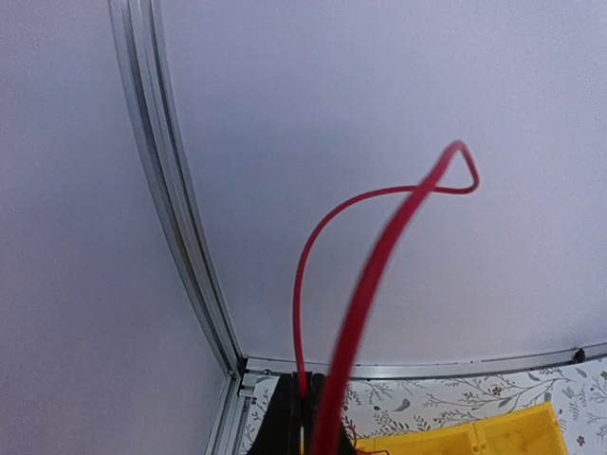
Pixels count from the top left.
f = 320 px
When pixel [134, 359] and pixel [193, 346] are compared by distance to the camera, the closer is pixel [134, 359].
In camera coordinates, pixel [157, 118] has a depth of 255 mm.
As far as I can tell, pixel [390, 190] is 291 mm from the camera.
A string stretched from pixel [134, 359] to pixel [390, 190] would measure 285 mm.
The z-distance from the camera to pixel [578, 248] is 297 mm.
Seen from the camera, pixel [79, 394] lies at a depth of 177 mm.
The picture puts pixel [426, 22] at a depth of 200 mm.
The actual distance between pixel [426, 22] and pixel [578, 248] is close to 323 mm.
